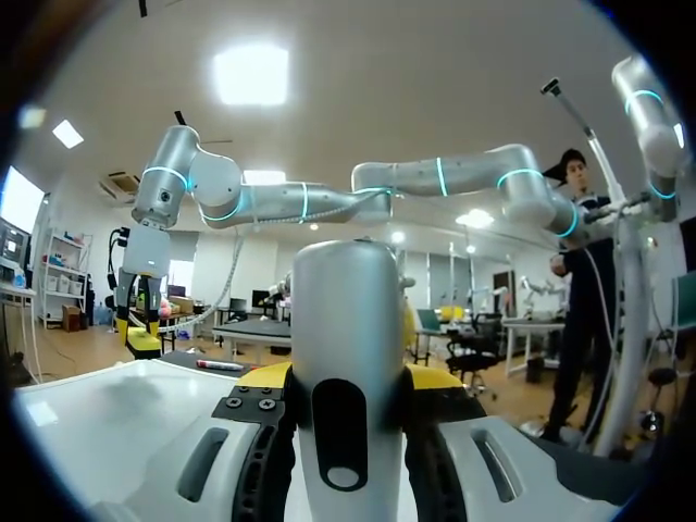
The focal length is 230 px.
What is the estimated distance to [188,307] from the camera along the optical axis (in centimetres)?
202.5

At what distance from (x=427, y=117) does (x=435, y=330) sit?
82.23 inches

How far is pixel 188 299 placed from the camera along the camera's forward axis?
207.6 centimetres

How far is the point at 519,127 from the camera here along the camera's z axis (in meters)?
1.58

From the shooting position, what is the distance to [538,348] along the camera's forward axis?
2.89 metres

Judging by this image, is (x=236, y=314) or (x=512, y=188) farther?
(x=236, y=314)

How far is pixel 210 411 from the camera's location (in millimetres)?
234

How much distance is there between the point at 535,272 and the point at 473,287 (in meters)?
1.67

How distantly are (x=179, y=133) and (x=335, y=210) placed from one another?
384 millimetres

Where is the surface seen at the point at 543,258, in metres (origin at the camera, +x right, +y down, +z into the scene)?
(4.310, -0.246, 3.922)

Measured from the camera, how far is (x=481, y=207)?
3.36 meters

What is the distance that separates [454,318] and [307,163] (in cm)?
387.1

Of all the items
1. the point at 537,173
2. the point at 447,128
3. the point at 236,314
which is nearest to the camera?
the point at 537,173

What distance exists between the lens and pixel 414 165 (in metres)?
0.52

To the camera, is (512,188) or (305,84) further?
(305,84)

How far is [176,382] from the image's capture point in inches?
11.42

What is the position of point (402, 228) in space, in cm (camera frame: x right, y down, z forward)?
(98.8, -80.4, 449.4)

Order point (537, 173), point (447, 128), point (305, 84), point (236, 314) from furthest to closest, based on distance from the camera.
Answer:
point (236, 314)
point (447, 128)
point (305, 84)
point (537, 173)

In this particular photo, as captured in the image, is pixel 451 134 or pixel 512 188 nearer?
pixel 512 188

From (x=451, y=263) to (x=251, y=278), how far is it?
460.5cm

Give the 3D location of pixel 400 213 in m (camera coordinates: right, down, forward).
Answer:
(0.838, -0.984, 3.953)

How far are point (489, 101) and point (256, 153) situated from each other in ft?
8.56

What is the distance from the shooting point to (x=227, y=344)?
1258mm
